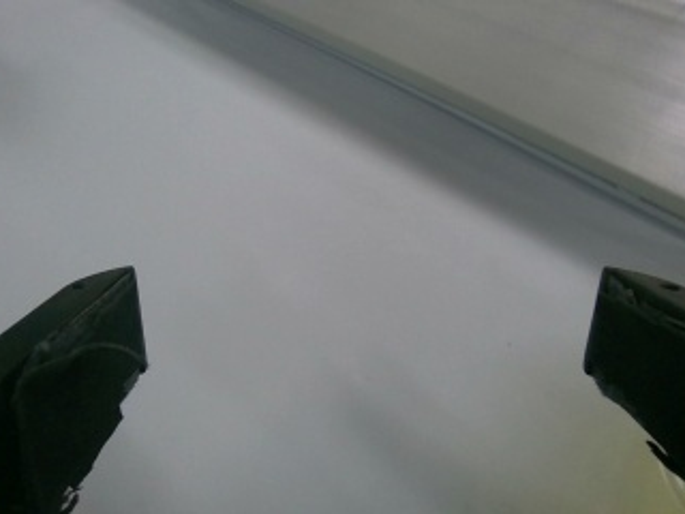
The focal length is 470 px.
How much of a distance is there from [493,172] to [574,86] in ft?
0.211

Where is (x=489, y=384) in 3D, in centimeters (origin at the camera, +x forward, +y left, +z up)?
(16.9, -5.3, -4.6)

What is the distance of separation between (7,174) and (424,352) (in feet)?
0.715

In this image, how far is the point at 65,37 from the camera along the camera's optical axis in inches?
11.29

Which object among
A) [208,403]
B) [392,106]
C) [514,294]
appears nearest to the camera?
[208,403]

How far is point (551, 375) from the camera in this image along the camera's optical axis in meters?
0.171

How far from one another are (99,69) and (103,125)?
5.1 centimetres

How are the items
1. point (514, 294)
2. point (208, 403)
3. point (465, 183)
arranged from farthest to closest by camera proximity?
point (465, 183)
point (514, 294)
point (208, 403)

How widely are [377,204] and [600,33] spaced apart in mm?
170

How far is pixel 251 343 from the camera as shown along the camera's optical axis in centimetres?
17.7

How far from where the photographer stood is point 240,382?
16.9 centimetres

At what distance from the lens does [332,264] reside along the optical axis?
0.645 feet

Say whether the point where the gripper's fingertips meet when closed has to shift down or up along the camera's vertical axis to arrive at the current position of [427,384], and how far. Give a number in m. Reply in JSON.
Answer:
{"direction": "down", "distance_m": 0.040}

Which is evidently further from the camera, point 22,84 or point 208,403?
point 22,84

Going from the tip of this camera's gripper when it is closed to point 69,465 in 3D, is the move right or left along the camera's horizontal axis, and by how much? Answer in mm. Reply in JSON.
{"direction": "left", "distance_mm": 44}

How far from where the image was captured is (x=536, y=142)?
222 mm

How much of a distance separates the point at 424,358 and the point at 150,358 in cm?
10.3

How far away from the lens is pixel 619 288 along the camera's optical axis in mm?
83

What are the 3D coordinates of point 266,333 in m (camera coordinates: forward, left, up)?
(0.179, 0.030, -0.029)

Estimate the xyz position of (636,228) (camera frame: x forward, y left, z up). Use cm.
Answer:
(20.7, -12.8, 1.3)

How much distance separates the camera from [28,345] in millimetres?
61

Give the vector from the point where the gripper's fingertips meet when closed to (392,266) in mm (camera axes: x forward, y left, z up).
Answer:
(83, -17, 2)

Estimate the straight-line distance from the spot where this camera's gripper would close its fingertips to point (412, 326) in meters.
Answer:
0.075

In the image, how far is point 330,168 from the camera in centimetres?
22.6

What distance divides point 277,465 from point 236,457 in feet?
0.046

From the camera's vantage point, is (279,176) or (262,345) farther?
(279,176)

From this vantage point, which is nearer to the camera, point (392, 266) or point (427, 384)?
point (427, 384)
